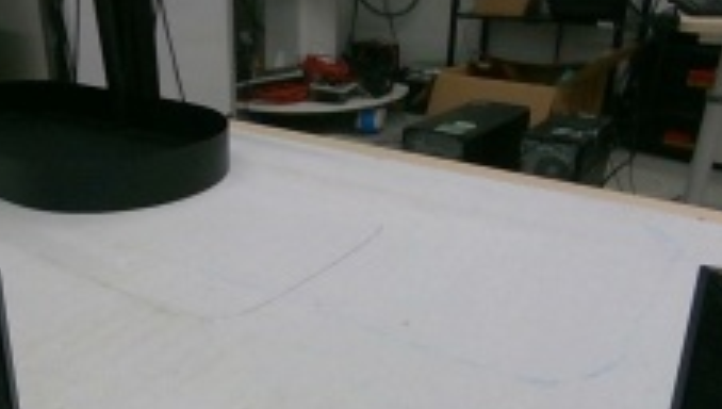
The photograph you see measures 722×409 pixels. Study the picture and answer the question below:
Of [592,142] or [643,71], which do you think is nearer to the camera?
[592,142]

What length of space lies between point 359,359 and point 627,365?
9.4cm

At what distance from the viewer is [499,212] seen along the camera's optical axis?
0.394 meters

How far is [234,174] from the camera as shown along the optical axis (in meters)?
0.454

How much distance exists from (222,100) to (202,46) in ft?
0.735

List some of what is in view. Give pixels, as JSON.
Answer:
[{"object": "black tray", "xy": [55, 151]}]

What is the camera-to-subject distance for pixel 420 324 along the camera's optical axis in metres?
0.277

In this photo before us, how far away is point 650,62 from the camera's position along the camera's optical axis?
2.691 meters

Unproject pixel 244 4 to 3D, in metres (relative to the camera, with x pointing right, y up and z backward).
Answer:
(-0.509, 0.853, -3.022)

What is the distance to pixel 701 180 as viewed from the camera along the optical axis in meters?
1.761

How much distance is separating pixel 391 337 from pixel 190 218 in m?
0.158

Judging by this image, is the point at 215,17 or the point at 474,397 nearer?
the point at 474,397

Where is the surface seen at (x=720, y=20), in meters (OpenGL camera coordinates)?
(0.597, 0.304, -1.289)

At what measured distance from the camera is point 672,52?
8.715ft

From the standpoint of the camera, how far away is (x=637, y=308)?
29.6 centimetres

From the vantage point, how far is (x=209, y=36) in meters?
2.476

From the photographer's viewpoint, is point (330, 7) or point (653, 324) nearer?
point (653, 324)

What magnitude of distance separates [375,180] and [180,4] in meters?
2.111
